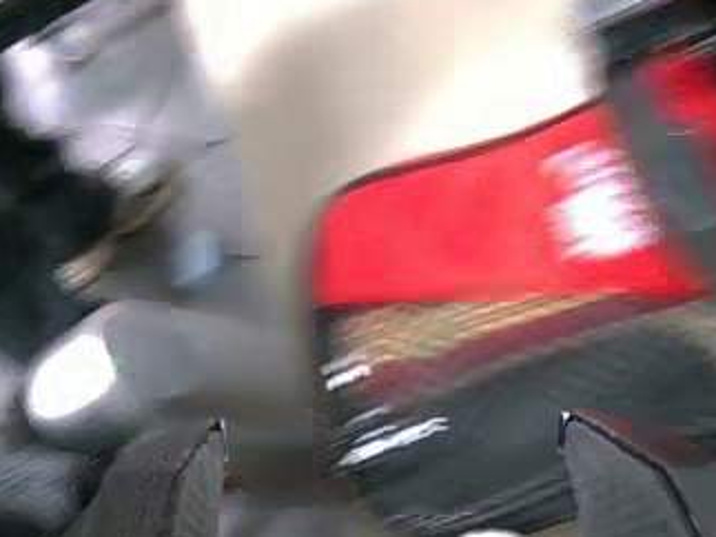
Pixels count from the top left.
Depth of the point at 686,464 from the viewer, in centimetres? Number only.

8.1

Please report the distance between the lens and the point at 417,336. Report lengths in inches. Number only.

8.8

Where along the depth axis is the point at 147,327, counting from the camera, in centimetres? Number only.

47.5

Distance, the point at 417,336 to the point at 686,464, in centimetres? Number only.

14.2

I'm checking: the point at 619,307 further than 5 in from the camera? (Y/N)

Y.

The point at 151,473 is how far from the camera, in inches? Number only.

3.2

